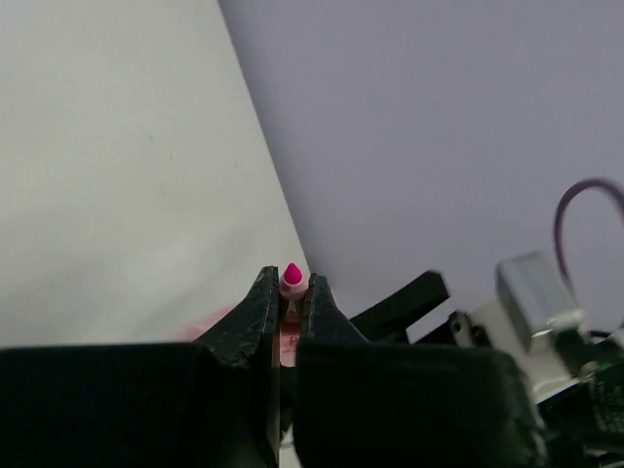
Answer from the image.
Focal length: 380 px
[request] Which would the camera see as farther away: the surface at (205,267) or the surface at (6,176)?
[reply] the surface at (205,267)
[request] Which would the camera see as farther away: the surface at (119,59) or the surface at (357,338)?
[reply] the surface at (119,59)
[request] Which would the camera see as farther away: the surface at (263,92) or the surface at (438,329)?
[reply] the surface at (263,92)
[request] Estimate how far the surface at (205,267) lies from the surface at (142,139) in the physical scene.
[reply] roughly 197 millimetres
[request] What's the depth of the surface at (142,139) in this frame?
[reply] roughly 508 millimetres
